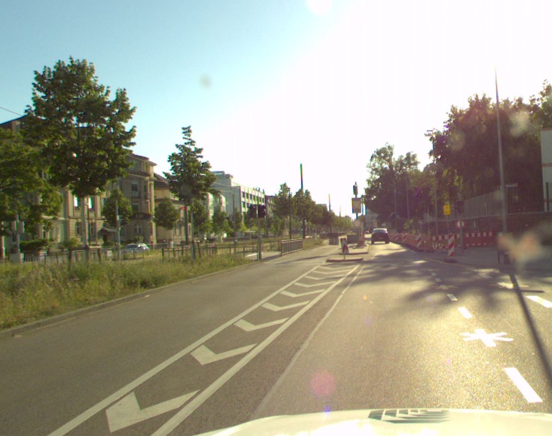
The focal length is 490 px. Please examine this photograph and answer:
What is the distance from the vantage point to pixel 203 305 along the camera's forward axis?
11.5 meters

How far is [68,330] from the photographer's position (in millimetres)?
9369

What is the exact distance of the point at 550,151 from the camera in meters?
34.5

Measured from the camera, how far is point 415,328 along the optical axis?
7.16m

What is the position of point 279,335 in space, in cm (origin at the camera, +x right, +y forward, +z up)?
(13, 746, -171)

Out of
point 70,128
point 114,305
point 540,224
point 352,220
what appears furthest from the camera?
point 352,220

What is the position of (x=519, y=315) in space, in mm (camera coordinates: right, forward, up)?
(4038, 7508, -1619)

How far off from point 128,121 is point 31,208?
50.0 meters

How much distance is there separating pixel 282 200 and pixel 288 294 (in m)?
31.8

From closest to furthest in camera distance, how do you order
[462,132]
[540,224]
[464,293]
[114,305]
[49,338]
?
[49,338] → [464,293] → [114,305] → [540,224] → [462,132]

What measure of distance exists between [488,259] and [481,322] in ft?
51.4

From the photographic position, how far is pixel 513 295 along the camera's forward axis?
31.5 ft

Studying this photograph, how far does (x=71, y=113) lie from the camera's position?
1599 cm

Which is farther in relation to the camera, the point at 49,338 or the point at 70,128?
the point at 70,128

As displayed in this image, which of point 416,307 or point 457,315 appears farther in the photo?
point 416,307

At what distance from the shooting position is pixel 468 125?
170ft

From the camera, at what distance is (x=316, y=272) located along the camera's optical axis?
18804 mm

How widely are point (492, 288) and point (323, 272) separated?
8.33 m

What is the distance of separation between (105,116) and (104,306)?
20.9ft

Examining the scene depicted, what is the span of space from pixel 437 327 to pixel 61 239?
245 ft

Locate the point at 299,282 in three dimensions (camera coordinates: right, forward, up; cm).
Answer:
(85, 1539, -196)

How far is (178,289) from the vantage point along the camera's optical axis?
15.1 metres
